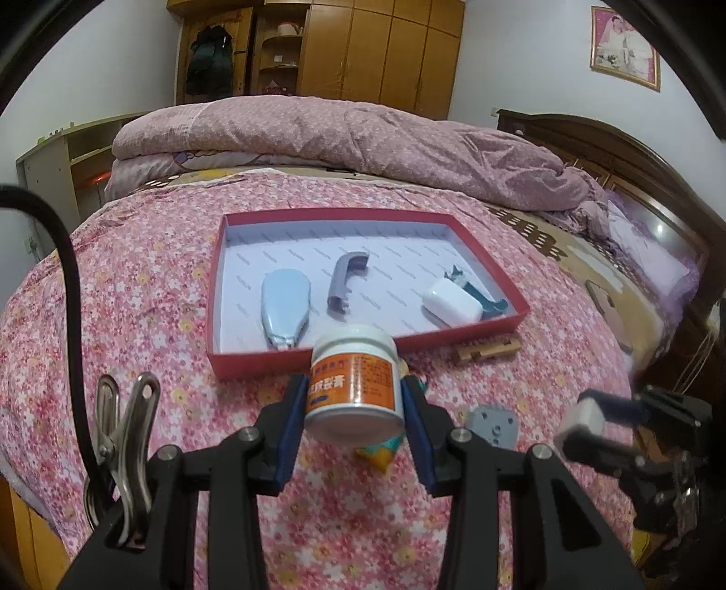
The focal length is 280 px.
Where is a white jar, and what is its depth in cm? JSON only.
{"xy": [353, 385], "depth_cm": 9.9}
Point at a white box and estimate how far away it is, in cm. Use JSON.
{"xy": [451, 301], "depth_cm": 23.4}
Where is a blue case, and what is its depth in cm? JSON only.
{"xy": [285, 306], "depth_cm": 20.7}
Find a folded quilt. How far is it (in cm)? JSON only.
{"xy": [340, 135], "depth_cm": 62.5}
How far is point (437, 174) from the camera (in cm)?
65.1
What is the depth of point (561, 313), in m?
0.277
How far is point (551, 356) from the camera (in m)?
0.239
